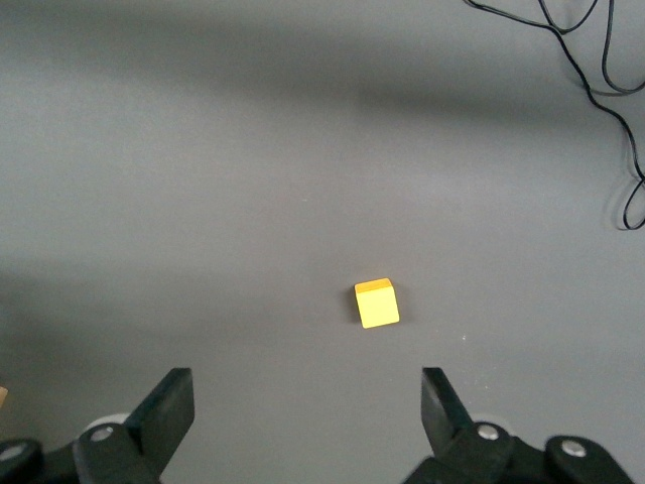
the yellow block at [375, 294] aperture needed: 4.9 centimeters.
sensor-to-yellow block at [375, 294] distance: 51.6 centimeters.
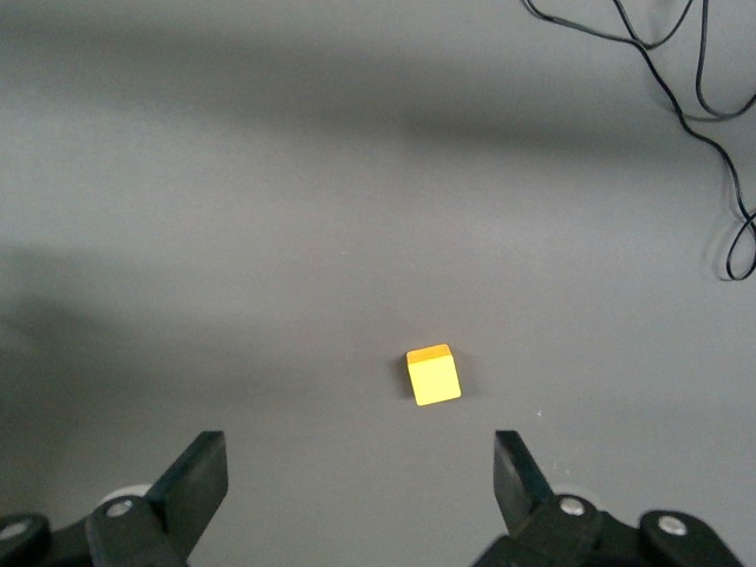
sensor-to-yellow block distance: 50.2 centimeters.
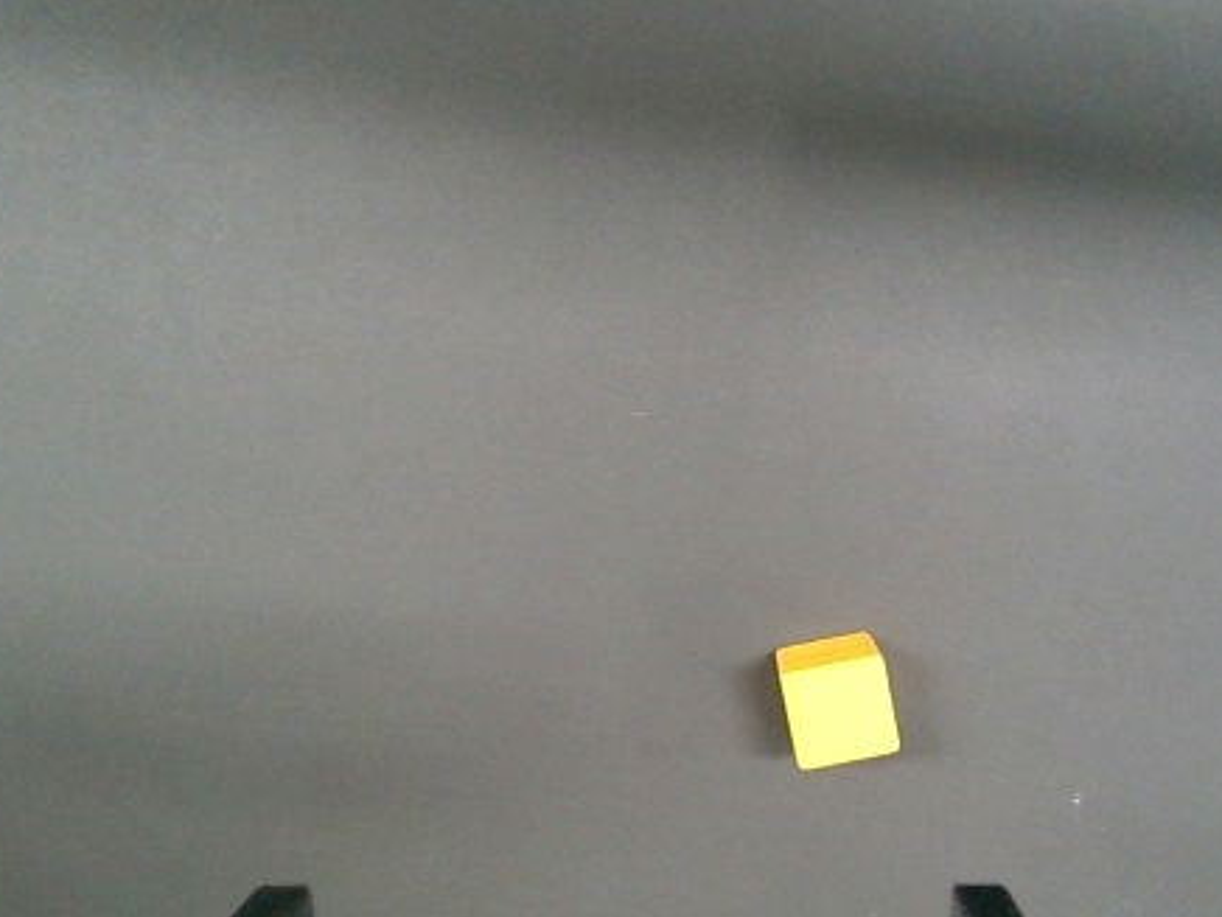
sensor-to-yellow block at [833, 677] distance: 51.8 centimeters.
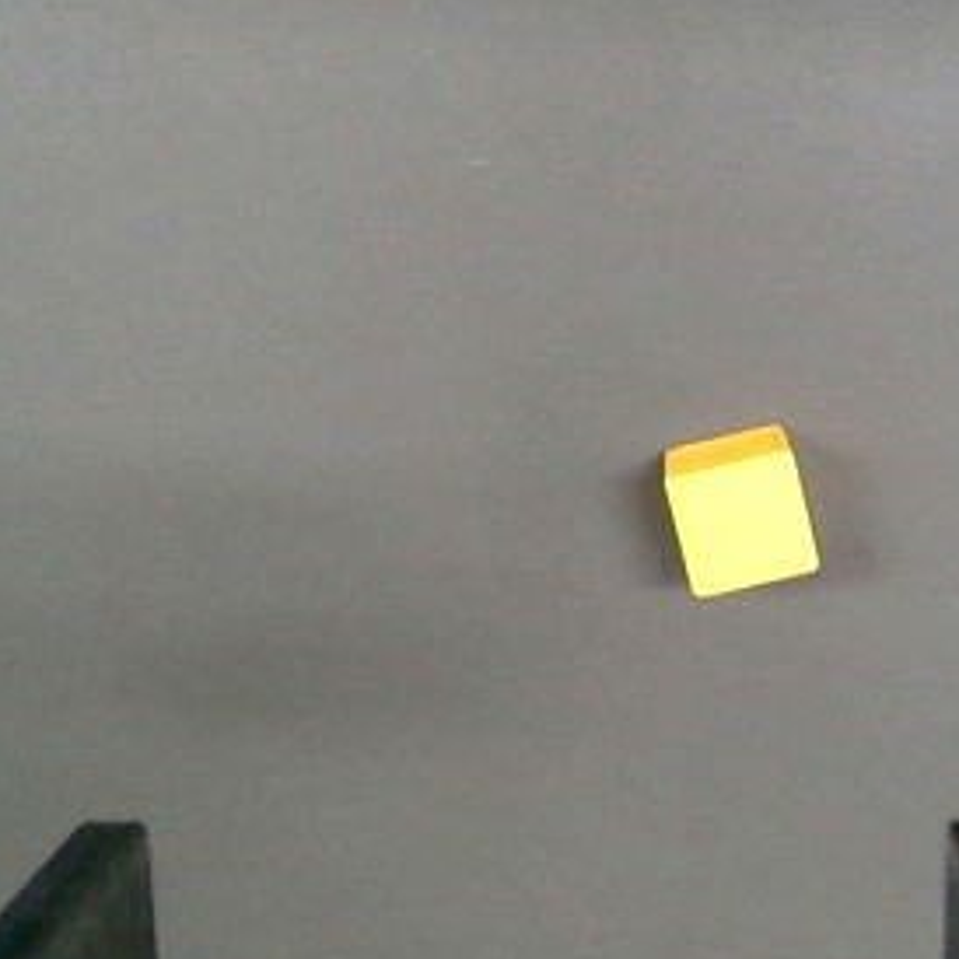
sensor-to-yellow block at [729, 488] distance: 51.7 centimeters.
